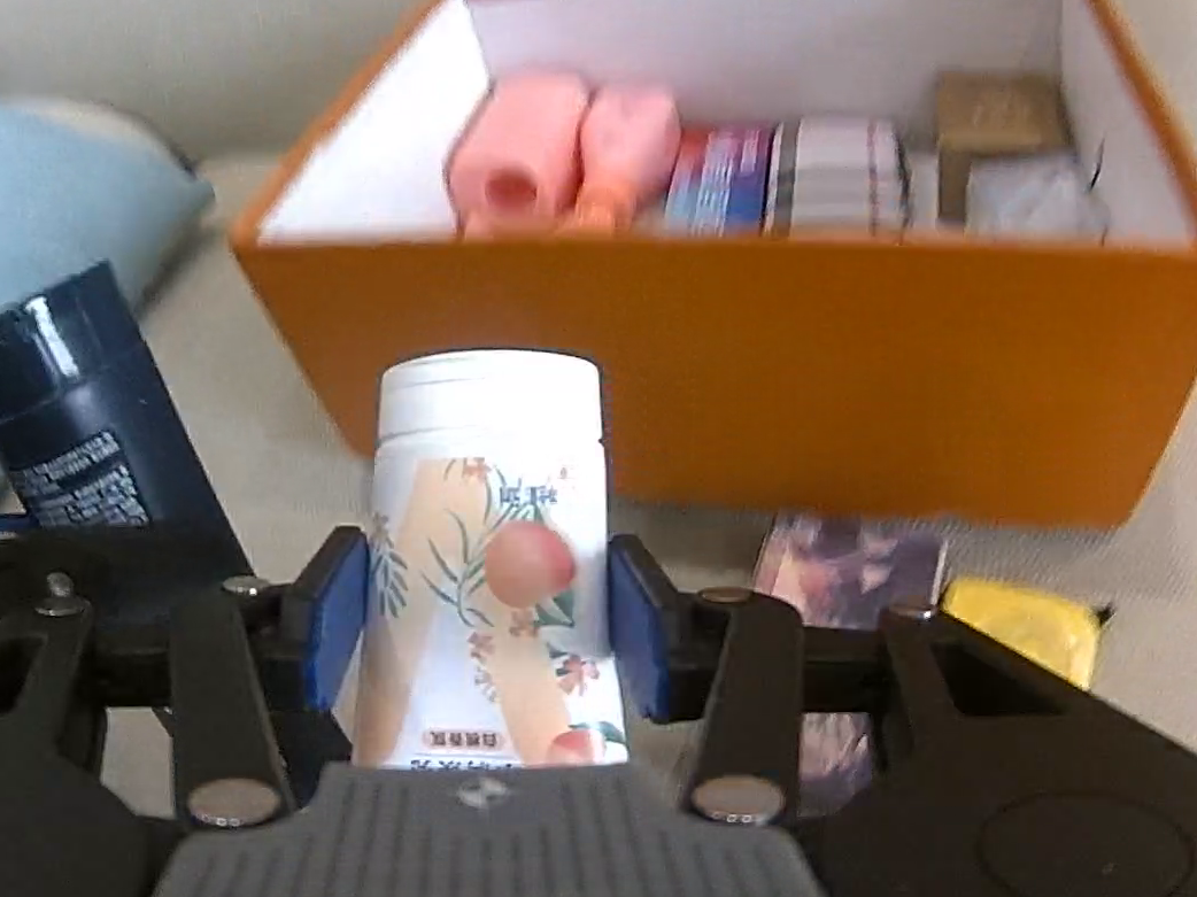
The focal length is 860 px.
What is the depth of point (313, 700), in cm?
9.3
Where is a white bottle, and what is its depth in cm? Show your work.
Location: (493, 551)
Edges: (372, 561), (604, 556)
Size in pixels = sqrt((604 - 372)^2 + (561 - 556)^2) = 232 px
Real size ≈ 3.5 cm
Depth = focal length * real size / size in pixels = 860 * 3.5 / 232 = 13.0 cm
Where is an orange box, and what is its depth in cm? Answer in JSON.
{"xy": [734, 368], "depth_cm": 23.2}
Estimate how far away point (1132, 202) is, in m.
0.218
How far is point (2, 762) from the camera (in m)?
0.056
